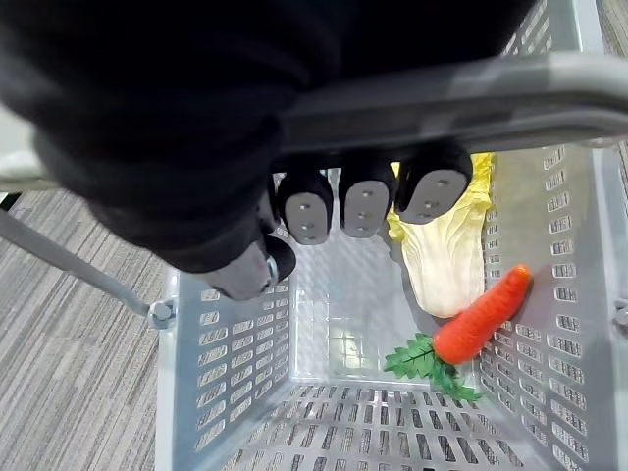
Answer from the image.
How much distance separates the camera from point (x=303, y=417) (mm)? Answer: I'd say 257 mm.
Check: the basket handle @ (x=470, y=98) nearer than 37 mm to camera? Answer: no
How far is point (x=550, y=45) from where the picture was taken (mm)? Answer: I'd say 156 mm.
